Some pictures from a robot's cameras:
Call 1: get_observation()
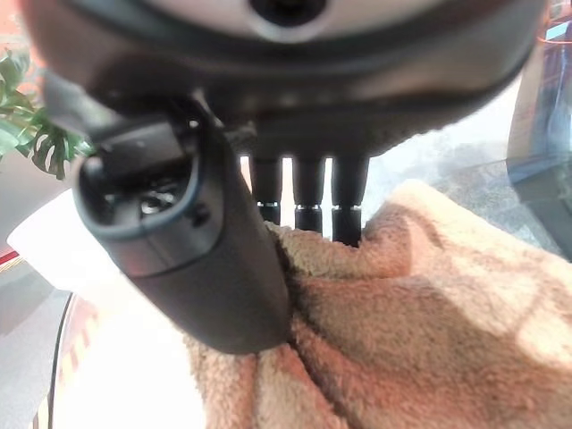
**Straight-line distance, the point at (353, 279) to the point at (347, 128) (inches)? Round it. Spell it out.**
Two inches

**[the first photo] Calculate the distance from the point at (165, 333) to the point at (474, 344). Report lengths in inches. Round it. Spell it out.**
Three inches

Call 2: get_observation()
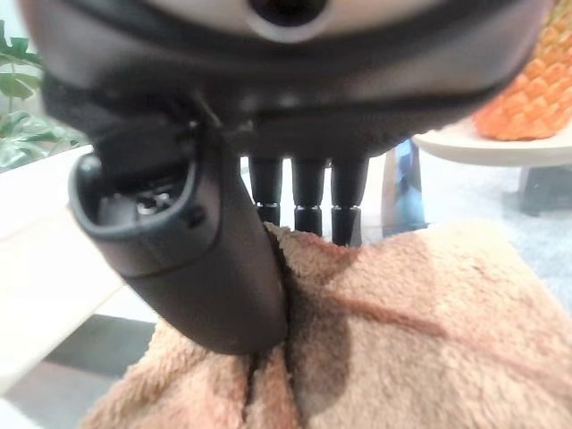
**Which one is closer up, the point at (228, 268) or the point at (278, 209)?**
The point at (228, 268)

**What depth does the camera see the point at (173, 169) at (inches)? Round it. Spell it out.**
Two inches

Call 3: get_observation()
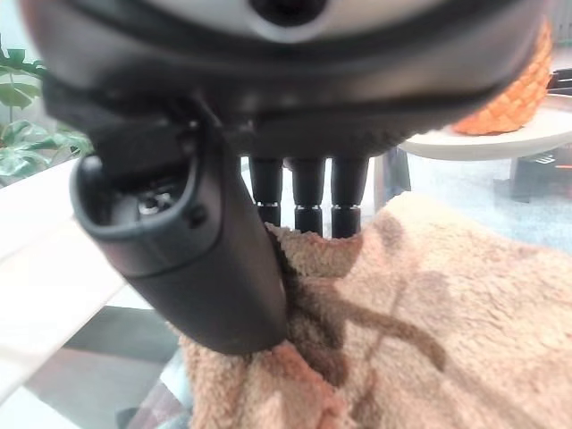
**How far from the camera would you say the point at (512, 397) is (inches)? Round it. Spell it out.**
Three inches

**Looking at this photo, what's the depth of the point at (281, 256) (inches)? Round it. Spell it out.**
Four inches

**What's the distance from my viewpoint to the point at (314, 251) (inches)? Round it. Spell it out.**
Four inches

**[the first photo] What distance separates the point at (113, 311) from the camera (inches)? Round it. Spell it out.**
Eight inches

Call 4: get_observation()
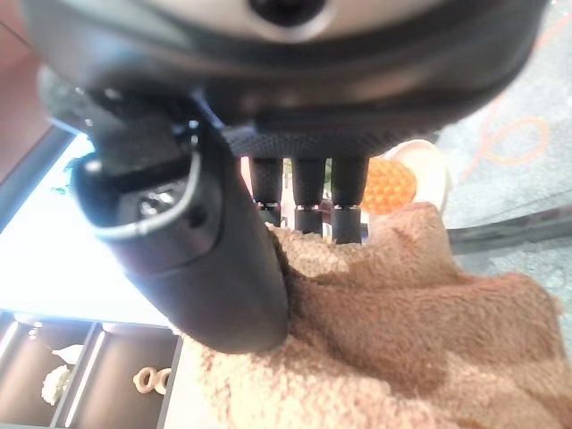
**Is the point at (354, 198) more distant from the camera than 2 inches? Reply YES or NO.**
YES

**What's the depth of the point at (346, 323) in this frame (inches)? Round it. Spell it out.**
Three inches

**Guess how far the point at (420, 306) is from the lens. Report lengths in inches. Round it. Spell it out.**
Three inches

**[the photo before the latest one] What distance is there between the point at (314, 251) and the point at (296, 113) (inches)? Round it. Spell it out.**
Two inches

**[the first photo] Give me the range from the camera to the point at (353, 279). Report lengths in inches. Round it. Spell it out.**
Three inches

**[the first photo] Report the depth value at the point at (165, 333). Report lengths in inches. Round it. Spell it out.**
Three inches

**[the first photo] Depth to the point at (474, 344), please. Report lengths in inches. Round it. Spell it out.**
Three inches

